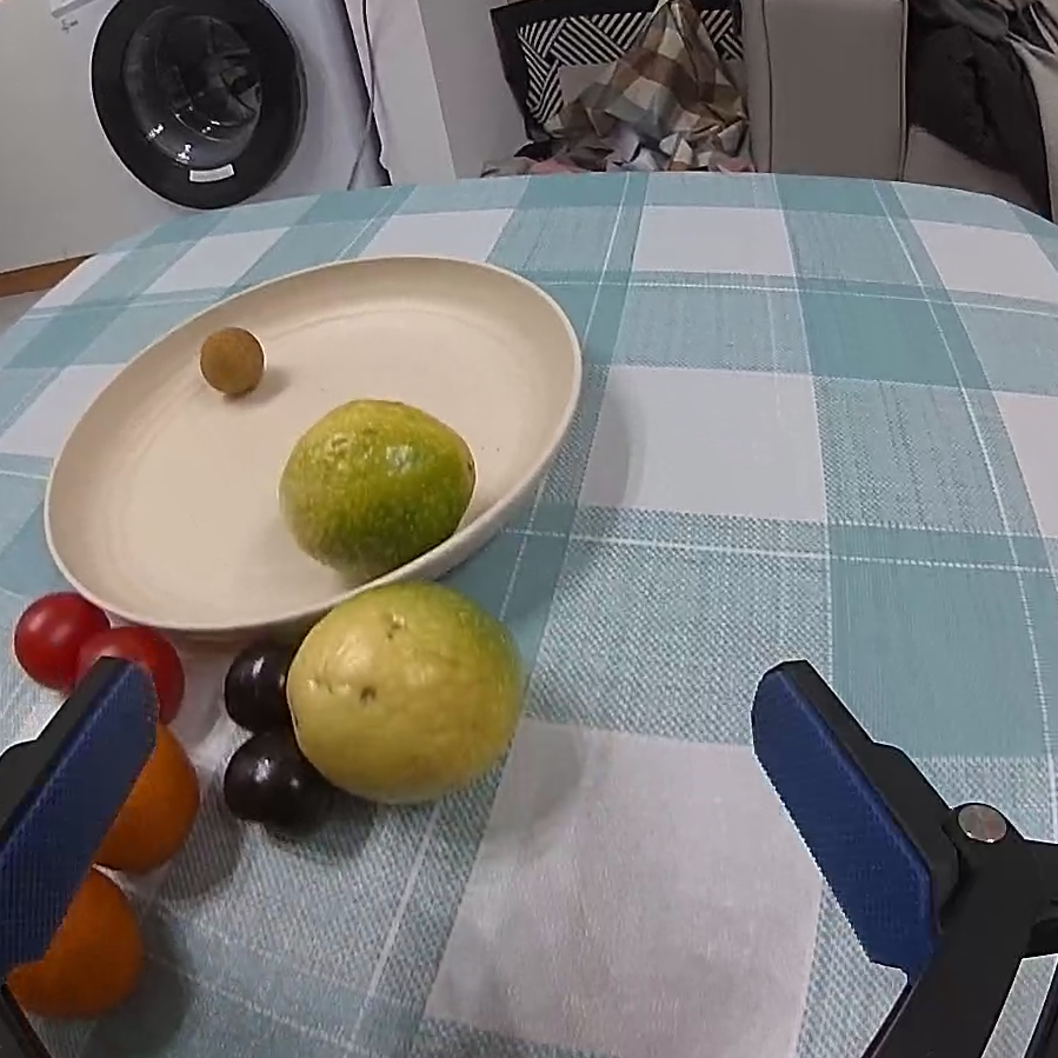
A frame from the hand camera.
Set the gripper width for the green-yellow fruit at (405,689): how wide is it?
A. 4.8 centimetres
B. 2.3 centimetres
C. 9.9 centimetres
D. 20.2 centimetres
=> A
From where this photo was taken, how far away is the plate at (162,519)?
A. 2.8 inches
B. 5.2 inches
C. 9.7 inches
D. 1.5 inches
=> C
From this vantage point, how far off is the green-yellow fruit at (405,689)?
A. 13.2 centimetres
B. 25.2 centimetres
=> A
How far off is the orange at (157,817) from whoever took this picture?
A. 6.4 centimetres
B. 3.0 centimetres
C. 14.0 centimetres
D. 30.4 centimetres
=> C
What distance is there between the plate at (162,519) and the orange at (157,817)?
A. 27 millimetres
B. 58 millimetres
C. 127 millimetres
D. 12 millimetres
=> C
